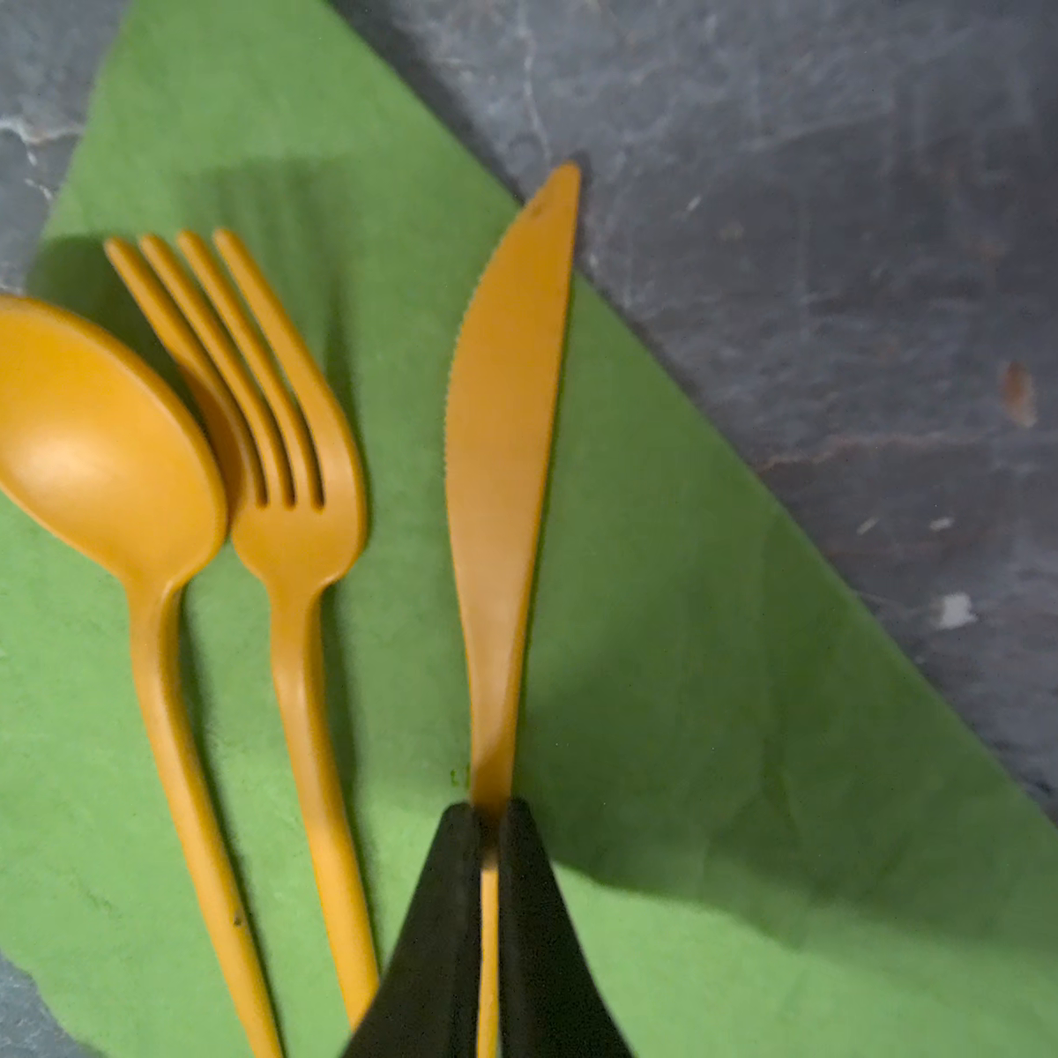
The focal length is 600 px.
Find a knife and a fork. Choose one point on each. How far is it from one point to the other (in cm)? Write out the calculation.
Knife: at (502, 383), depth ≈ 7.4 cm
Fork: at (286, 450), depth ≈ 8.5 cm
Offset in the image plane ≈ 3.1 cm
Depth offset = 8.5 − 7.4 = 1.1 cm
Straight-line distance = √(offset in the image plane² + depth offset²) = √(3.1² + 1.1²) = 3.3 cm
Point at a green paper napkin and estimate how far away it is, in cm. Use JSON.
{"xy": [826, 894], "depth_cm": 8.5}
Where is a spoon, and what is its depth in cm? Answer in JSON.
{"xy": [74, 428], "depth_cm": 8.1}
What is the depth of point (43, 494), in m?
0.090
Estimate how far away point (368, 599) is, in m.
0.092
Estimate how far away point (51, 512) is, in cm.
9.2
